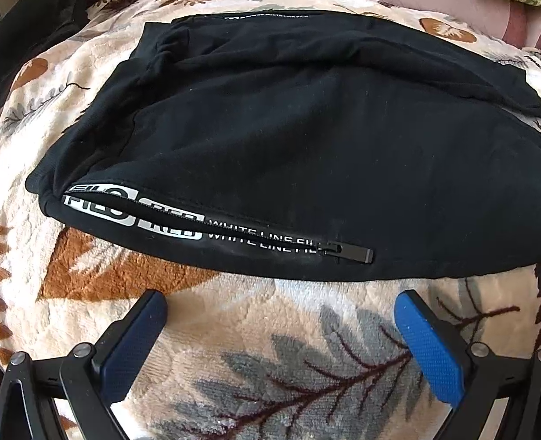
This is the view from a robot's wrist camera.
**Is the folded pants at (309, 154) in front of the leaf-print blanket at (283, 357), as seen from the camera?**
Nope

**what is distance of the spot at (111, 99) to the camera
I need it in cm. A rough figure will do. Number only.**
16

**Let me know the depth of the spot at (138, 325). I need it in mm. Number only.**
86

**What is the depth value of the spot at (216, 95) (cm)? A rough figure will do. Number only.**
18

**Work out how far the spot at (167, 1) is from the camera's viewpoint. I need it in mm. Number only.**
346

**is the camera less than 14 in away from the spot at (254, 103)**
Yep

